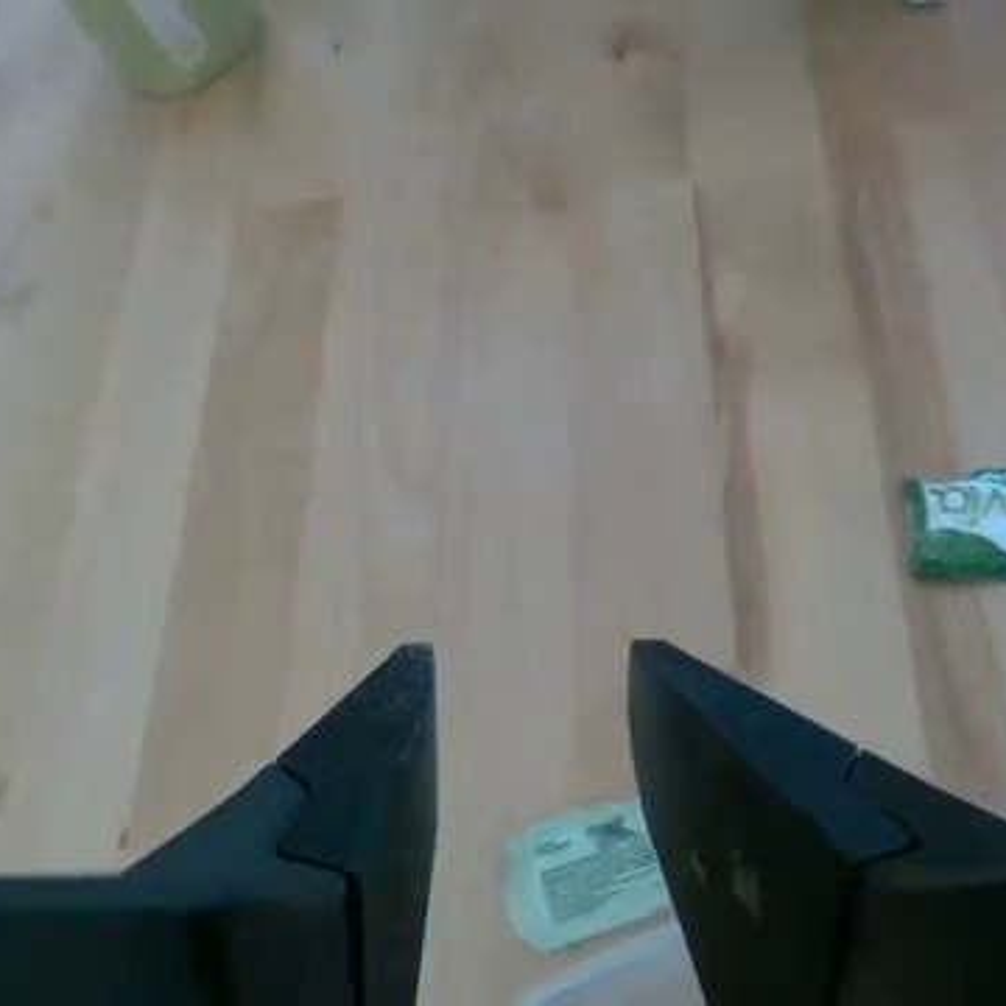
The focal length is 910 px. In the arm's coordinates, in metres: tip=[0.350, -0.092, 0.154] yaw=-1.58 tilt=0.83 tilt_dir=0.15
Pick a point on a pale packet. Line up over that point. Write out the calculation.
Pale packet: at (579, 867)
Where the gripper would land: (580, 838)
Gap right in the image ≈ 0.000 m
Gap up in the image ≈ -0.007 m
Image right, in the arm's axes = (cos(yaw), sin(yaw)) = (cos(-1.58), sin(-1.58)) = (-0.009, -1.000)
Image up, in the arm's axes = (-sin(yaw), cos(yaw)) = (1.000, -0.009)
Move = gap right * image right + gap up * image up = 0.000 * (-0.009, -1.000) + (-0.007) * (1.000, -0.009) = (-0.007, 0.000) m
New position = tip + move = (0.350, -0.092) + (-0.007, 0.000) = (0.343, -0.092) m
Length of the move = sqrt((-0.007)^2 + 0.000^2) = 0.007 m
Lined up already (within 0.02 m)? 0.007 < 0.02, so yes
